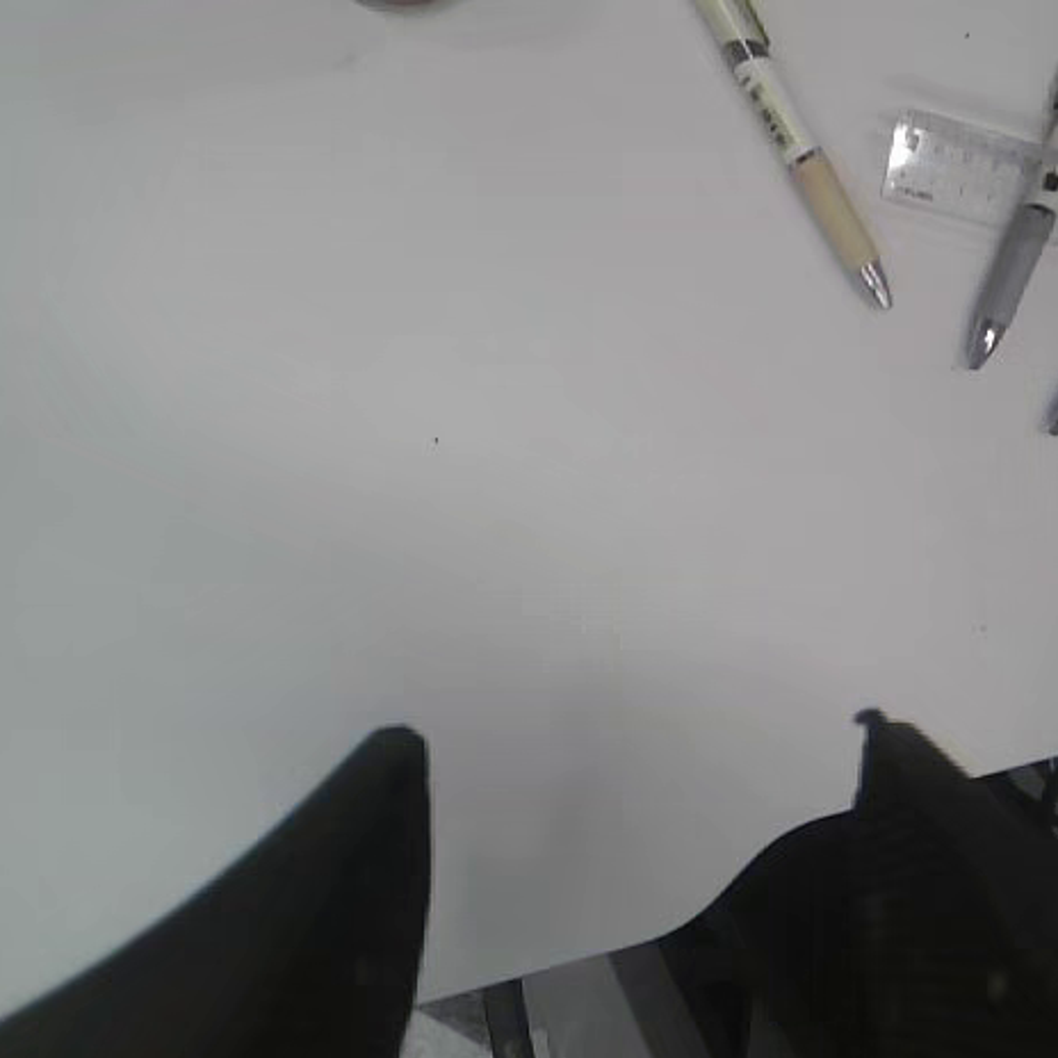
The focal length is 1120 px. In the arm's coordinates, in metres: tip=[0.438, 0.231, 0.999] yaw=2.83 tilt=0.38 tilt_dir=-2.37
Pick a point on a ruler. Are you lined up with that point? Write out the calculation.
Ruler: pixel (954, 169)
Where the gripper would land: (500, 584)
Error right in the image: about 0.147 m
Error up in the image: about 0.134 m
Image right, in the arm's axes = (cos(yaw), sin(yaw)) = (cos(2.83), sin(2.83)) = (-0.952, 0.307)
Image up, in the arm's axes = (-sin(yaw), cos(yaw)) = (-0.307, -0.952)
Move = error right * image right + error up * image up = 0.147 * (-0.952, 0.307) + 0.134 * (-0.307, -0.952) = (-0.181, -0.082) m
New position = tip + move = (0.438, 0.231) + (-0.181, -0.082) = (0.257, 0.149) m
Length of the move = sqrt((-0.181)^2 + (-0.082)^2) = 0.199 m
Lined up (within 0.02 m)? 0.199 >= 0.02, so no
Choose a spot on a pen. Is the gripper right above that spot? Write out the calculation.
Pen: pixel (833, 222)
Where the gripper would land: (500, 584)
Error right in the image: about 0.104 m
Error up in the image: about 0.114 m
Image right, in the arm's axes = (cos(yaw), sin(yaw)) = (cos(2.83), sin(2.83)) = (-0.952, 0.307)
Image up, in the arm's axes = (-sin(yaw), cos(yaw)) = (-0.307, -0.952)
Move = error right * image right + error up * image up = 0.104 * (-0.952, 0.307) + 0.114 * (-0.307, -0.952) = (-0.134, -0.077) m
New position = tip + move = (0.438, 0.231) + (-0.134, -0.077) = (0.304, 0.154) m
Length of the move = sqrt((-0.134)^2 + (-0.077)^2) = 0.155 m
Lined up (within 0.02 m)? 0.155 >= 0.02, so no
